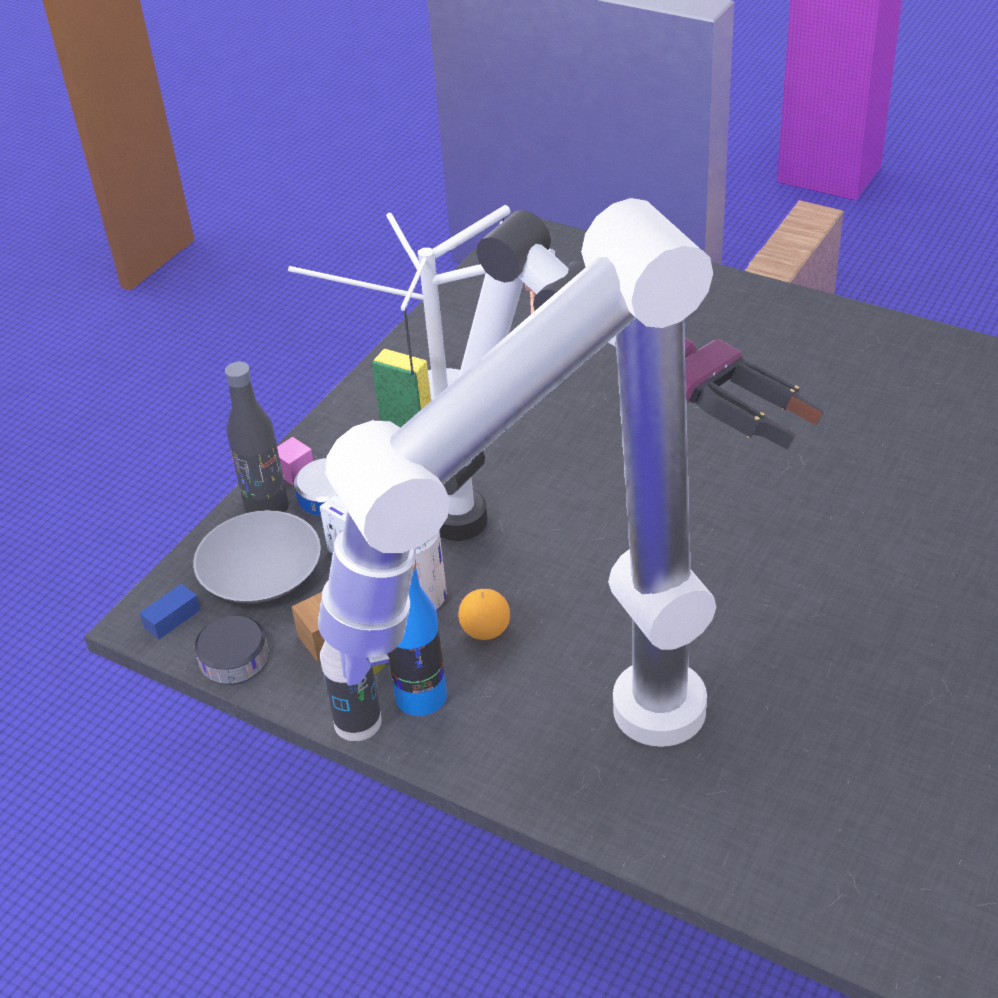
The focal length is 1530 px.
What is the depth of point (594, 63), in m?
3.104
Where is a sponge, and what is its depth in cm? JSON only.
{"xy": [400, 386], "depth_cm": 199.6}
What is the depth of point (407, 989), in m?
2.261
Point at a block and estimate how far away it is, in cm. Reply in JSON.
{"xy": [170, 611], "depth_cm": 186.5}
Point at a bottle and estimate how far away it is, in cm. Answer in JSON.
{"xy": [253, 446], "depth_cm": 192.6}
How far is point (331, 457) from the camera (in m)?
1.321
